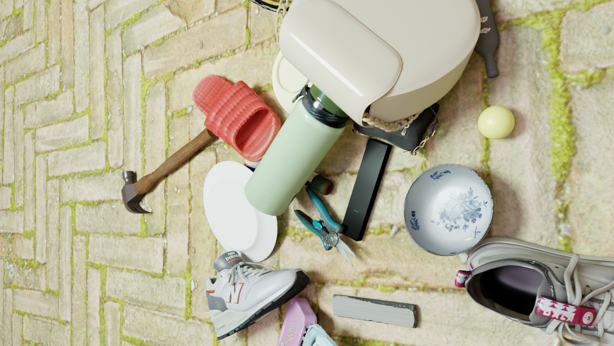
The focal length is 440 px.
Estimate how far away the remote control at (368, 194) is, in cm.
64.6
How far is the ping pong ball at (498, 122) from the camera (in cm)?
52.3
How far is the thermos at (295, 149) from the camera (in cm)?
63.6
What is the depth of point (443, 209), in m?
0.524
